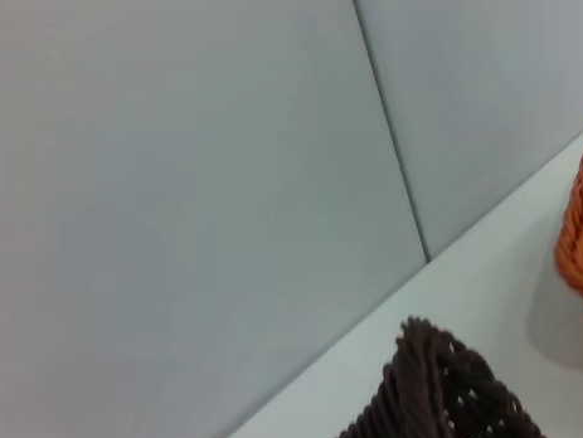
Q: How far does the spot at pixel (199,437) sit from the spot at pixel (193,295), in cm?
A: 11cm.
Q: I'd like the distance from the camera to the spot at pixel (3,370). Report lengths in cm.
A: 43cm.
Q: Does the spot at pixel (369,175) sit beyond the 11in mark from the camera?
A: Yep.
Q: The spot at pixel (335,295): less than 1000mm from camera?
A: Yep.
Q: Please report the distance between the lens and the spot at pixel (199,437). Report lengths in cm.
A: 55cm.
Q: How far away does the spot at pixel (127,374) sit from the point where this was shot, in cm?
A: 49cm.
